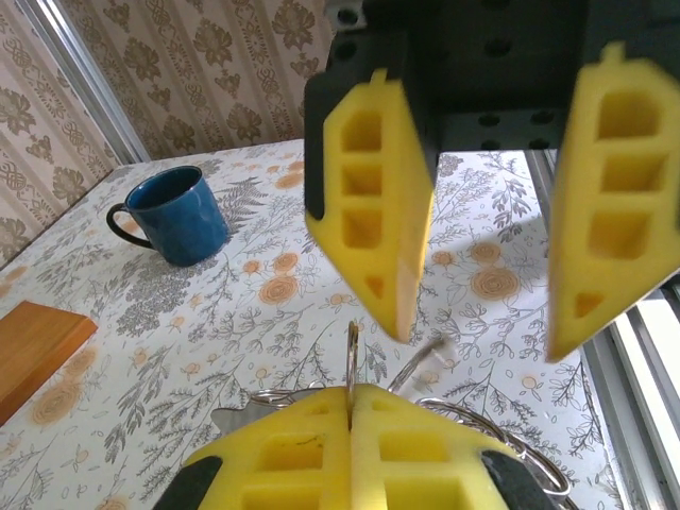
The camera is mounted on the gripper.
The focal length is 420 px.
Query: Along the viewing direction, how far away is point x=367, y=487? No need to be exact. Spell it out.
Result: fifty-six millimetres
Query: What's the length of the vector from point x=138, y=68 to point x=544, y=19? No need to be exact. Spell it out.
Result: seven hundred eighty-five millimetres
Query: Ranking point x=43, y=92 and point x=478, y=321 by distance from the camera, which comes out farther?
Result: point x=43, y=92
Query: which is nearer, point x=148, y=158 or point x=138, y=68
Result: point x=138, y=68
Query: Please tell me the depth of point x=544, y=19 as seen from the camera. No need to be exact. Spell it out.
Result: one hundred millimetres
Query: How much distance separates the camera from point x=436, y=408? No need to be exact. Spell it out.
Result: two hundred eighty-two millimetres
Query: If you stretched a string from point x=478, y=321 straight to point x=43, y=92, how long would it be? No need to be exact. Spell it out.
Result: seven hundred fifty-nine millimetres
Query: How much is the distance from point x=436, y=408 to point x=367, y=487? No need to be exact. Spell it out.
Result: two hundred forty-five millimetres
